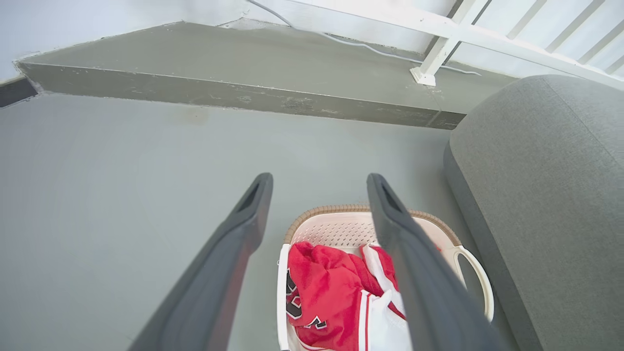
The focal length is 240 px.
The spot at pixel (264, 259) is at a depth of 42 cm.
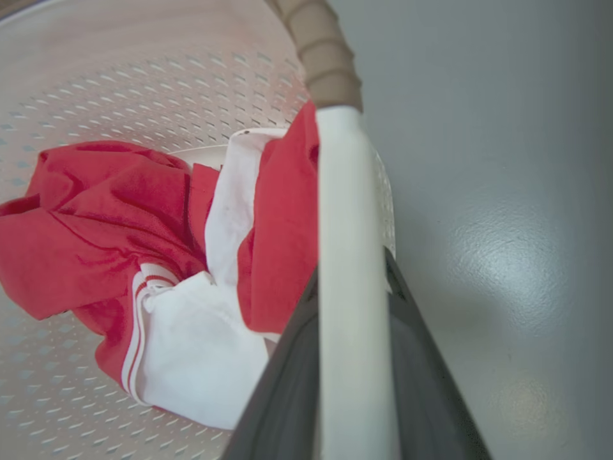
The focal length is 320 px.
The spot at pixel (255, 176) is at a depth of 17 cm.
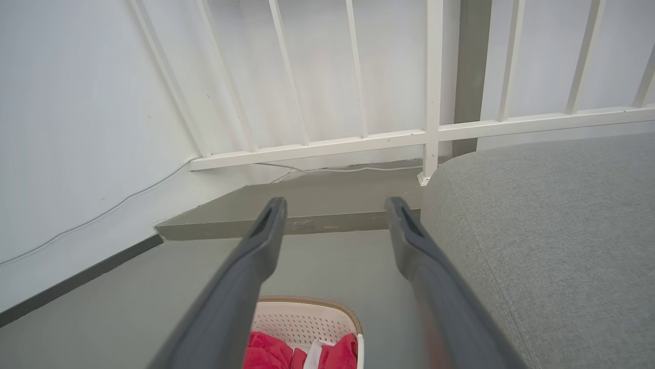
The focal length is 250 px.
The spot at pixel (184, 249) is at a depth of 90 cm.
